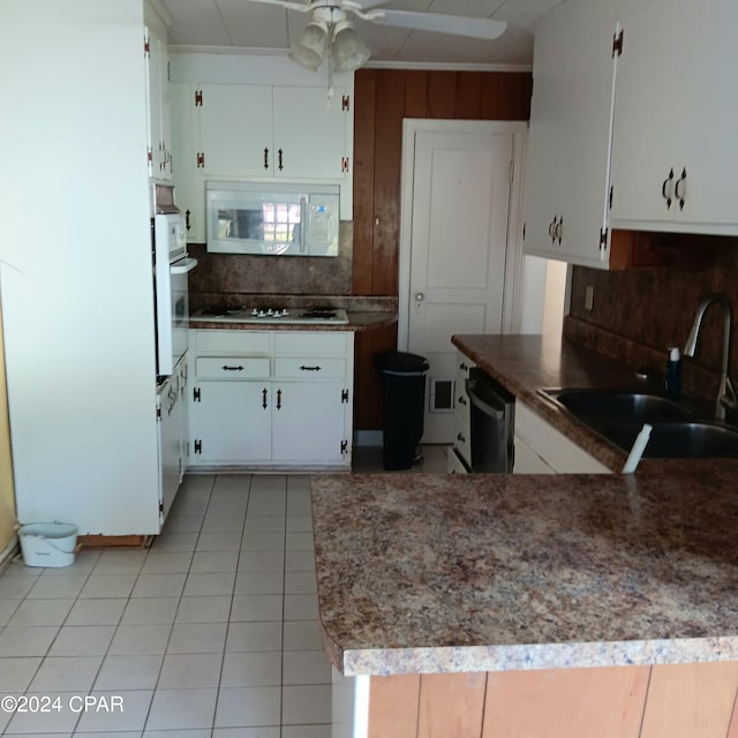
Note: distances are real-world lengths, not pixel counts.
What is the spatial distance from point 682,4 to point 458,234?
8.59 feet

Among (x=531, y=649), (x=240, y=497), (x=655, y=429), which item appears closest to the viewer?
(x=531, y=649)

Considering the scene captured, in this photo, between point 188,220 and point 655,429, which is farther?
point 188,220

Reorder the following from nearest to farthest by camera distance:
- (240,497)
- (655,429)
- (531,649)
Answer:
1. (531,649)
2. (655,429)
3. (240,497)

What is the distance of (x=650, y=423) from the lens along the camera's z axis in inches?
86.5

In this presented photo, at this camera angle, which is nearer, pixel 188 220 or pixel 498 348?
pixel 498 348

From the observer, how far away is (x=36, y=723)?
221 centimetres

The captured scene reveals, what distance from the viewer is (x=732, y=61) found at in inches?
73.7

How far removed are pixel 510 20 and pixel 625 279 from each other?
1302mm

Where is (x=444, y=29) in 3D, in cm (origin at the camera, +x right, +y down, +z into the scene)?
(26, -118, 253)

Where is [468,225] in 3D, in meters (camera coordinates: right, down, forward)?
(0.64, -0.92, 4.70)

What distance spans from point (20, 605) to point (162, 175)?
6.33 ft

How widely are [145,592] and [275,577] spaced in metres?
0.53

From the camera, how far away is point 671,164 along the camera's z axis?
218 centimetres

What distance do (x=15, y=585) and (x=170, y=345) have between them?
118 cm

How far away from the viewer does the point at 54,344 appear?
10.3 ft

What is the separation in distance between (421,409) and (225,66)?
2310 mm

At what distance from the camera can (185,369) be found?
4016 millimetres

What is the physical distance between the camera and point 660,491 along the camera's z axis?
5.28 ft

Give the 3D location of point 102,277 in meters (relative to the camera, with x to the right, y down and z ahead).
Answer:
(-1.14, -0.39, 3.12)

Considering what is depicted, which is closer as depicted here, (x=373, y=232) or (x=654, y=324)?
(x=654, y=324)

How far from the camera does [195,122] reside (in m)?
4.25

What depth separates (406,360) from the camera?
4438mm
